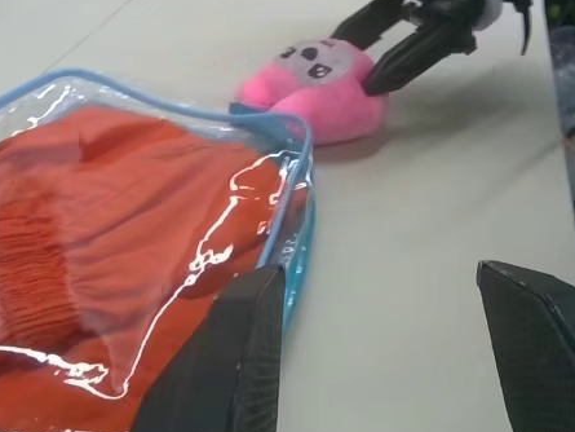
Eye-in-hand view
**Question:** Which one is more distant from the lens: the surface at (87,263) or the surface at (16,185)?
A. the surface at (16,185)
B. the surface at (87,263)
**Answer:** A

